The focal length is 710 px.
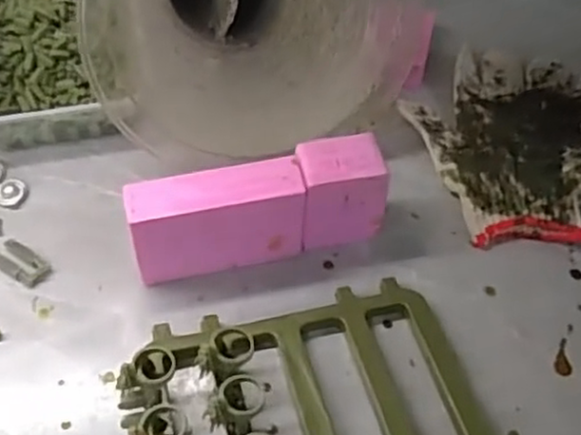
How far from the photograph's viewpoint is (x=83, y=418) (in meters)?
0.410

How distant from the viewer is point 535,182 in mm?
530

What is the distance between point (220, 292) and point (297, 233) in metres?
0.064

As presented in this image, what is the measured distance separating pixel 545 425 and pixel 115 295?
0.892 ft

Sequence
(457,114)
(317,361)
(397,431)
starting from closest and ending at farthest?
(397,431) < (317,361) < (457,114)

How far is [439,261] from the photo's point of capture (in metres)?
0.488

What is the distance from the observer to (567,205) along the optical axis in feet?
1.677

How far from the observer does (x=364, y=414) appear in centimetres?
41.4

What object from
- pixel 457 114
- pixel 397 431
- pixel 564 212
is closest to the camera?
pixel 397 431

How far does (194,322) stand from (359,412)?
11.5 cm

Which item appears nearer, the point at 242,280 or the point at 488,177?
the point at 242,280

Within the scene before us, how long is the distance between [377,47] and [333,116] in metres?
0.057

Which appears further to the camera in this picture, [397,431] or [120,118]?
[120,118]

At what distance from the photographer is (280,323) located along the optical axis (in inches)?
17.41

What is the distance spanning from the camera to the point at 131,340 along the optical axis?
17.42 inches

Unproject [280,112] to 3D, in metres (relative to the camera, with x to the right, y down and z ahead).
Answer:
(-0.007, -0.078, 0.528)

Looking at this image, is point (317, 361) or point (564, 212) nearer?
point (317, 361)

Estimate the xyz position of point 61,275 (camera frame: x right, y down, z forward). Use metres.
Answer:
(-0.152, 0.039, 0.468)

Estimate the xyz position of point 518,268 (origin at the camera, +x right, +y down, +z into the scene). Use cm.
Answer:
(15.4, 3.4, 49.1)

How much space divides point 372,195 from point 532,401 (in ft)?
0.509

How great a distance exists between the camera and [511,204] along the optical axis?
513mm

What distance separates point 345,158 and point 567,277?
0.174m

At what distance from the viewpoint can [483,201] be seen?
51.4cm
